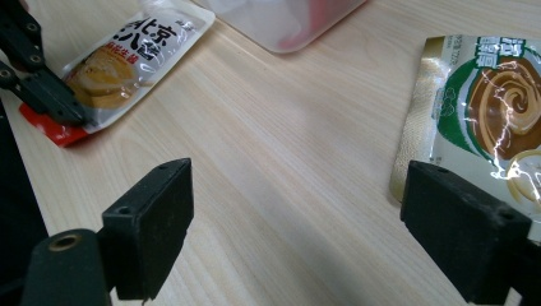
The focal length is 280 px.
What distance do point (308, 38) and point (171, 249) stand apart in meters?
0.176

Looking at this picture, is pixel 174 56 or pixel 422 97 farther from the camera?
pixel 174 56

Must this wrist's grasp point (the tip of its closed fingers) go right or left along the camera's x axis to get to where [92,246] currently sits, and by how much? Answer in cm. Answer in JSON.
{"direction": "left", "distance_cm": 4.6}

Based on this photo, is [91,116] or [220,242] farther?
[91,116]

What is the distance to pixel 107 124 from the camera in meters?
0.206

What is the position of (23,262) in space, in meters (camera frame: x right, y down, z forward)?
(-0.208, 0.092, 0.233)

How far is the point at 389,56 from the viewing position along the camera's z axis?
19.4 centimetres

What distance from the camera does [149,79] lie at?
0.220m

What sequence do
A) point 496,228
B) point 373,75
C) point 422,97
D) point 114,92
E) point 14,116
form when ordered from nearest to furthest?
point 496,228, point 422,97, point 373,75, point 114,92, point 14,116

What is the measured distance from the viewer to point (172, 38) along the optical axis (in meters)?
0.235

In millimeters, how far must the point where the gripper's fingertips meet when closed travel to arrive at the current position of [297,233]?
48

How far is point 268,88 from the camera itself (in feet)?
0.656

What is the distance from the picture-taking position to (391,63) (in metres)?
0.191

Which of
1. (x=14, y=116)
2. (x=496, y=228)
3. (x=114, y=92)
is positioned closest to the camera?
(x=496, y=228)

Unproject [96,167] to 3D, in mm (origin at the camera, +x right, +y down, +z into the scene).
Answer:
(-122, 10, 193)

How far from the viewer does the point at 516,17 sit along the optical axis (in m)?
0.191

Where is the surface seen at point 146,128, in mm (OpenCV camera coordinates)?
(-91, -18, 203)

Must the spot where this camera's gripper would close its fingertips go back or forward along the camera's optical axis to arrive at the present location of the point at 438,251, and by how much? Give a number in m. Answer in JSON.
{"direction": "back", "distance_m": 0.035}

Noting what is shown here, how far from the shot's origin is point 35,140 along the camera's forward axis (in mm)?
219

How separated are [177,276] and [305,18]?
176 millimetres

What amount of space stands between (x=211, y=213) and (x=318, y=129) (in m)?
0.083

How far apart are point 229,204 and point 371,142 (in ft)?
0.299

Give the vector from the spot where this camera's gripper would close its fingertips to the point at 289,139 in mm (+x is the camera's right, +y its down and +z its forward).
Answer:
(3, -15, 62)

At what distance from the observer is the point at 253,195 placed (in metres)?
0.160

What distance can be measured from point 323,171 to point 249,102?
0.245 ft

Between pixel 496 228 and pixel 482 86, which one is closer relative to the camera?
pixel 496 228

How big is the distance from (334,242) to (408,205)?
57 mm
